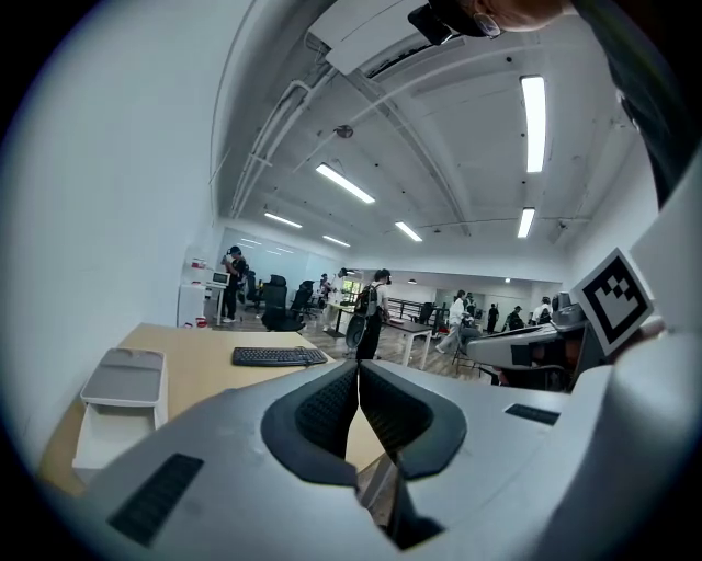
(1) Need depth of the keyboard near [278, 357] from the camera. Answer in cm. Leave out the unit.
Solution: 68
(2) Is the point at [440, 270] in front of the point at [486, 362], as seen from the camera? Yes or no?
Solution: no
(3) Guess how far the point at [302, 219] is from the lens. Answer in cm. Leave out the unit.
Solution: 538
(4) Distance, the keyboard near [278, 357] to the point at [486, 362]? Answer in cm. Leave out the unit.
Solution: 78
